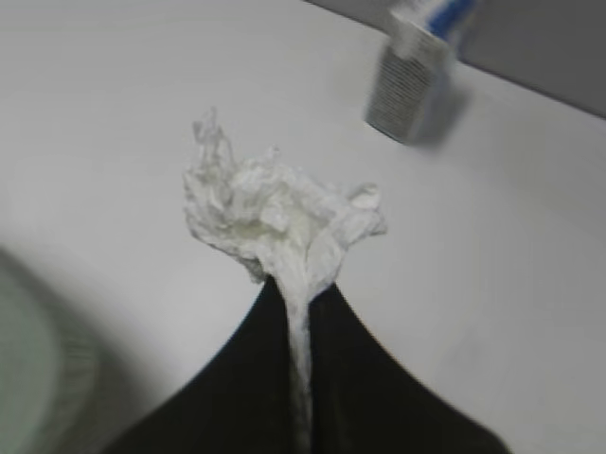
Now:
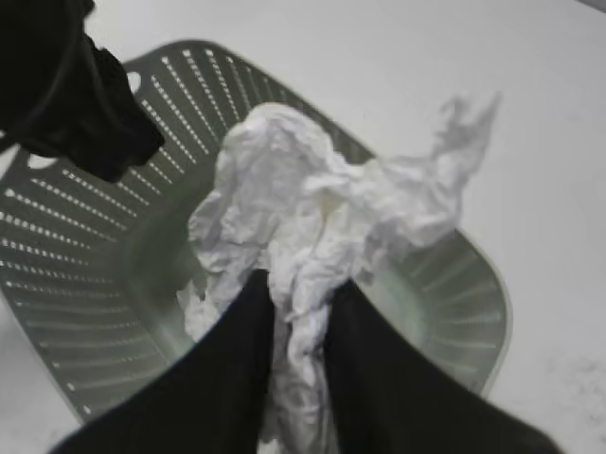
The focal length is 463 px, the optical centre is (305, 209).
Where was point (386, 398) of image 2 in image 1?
on the gripper
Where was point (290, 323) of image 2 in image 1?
moved
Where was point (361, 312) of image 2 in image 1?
on the gripper
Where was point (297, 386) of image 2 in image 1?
moved
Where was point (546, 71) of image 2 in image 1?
[252, 59]
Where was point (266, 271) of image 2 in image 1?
moved
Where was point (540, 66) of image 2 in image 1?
[246, 55]
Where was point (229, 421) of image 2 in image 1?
on the gripper
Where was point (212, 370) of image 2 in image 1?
on the gripper
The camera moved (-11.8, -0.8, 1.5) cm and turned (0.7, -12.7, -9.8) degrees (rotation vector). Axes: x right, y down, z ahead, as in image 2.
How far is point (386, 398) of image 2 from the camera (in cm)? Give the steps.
In image 1: it moves with the camera, so can't triangulate
Depth ≈ 6.7 cm
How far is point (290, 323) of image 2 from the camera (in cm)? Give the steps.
In image 1: it moved, so can't triangulate
Depth ≈ 10.4 cm
